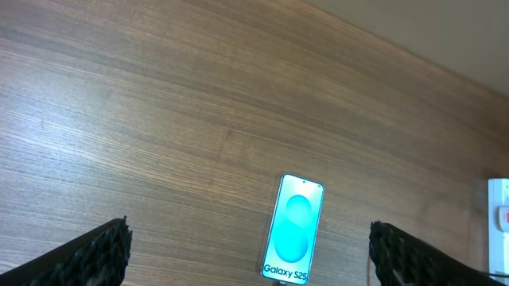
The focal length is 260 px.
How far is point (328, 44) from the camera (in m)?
0.477
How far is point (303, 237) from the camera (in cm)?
37.2
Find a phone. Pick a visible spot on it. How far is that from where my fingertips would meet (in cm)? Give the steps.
Where the fingertips would meet: pixel (252, 234), depth ≈ 9.5 cm
Phone: pixel (296, 217), depth ≈ 37.6 cm
Ahead = object depth - fingertip depth = 37.6 - 9.5 = 28.1 cm
Right of the fingertips ≈ 6.1 cm
Down from the fingertips ≈ 7.4 cm
Distance = sqrt(ahead^2 + right^2 + down^2) = sqrt(28.1^2 + 6.1^2 + 7.4^2) = 29.7 cm
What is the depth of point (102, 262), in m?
0.079
